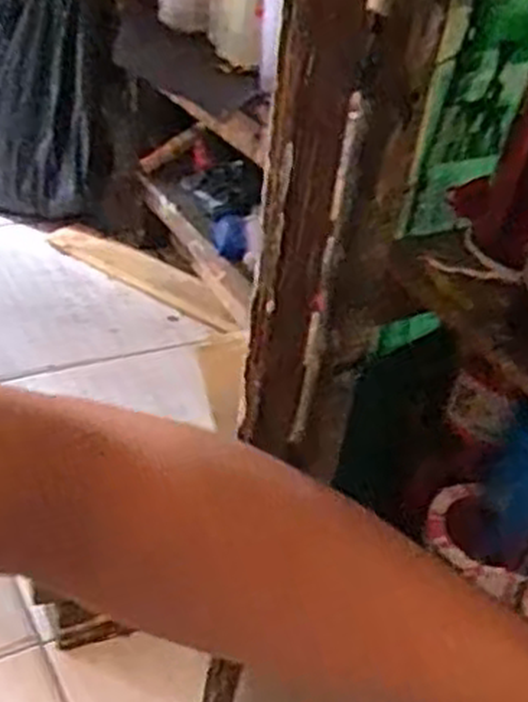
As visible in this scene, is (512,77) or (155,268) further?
(155,268)

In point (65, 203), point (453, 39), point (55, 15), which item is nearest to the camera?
point (453, 39)

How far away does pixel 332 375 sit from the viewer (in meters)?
0.74

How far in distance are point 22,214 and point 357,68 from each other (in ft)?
3.17

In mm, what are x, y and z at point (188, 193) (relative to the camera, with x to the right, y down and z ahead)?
(-110, -231, 1300)

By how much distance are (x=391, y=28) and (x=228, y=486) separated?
1.416 feet

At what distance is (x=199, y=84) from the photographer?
3.889 feet

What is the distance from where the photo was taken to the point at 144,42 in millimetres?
1251

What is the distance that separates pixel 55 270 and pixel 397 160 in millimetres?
852

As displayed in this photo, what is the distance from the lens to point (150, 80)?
1282 mm

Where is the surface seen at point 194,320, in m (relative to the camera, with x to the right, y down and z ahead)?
(-0.104, -0.045, 1.317)

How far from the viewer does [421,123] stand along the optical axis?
2.062 ft

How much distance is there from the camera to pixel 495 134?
729 mm

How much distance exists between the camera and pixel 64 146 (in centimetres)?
136.3

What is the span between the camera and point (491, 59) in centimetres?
68.3

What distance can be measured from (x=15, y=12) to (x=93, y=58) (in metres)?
0.12

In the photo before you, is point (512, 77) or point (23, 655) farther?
point (23, 655)

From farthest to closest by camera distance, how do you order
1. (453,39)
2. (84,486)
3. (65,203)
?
(65,203), (453,39), (84,486)

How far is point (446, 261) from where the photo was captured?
72.9cm

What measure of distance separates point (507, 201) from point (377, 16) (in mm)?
199

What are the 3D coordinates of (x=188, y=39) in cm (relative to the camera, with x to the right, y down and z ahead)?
(-10.3, -43.1, 123.6)

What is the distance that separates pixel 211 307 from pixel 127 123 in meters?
0.37
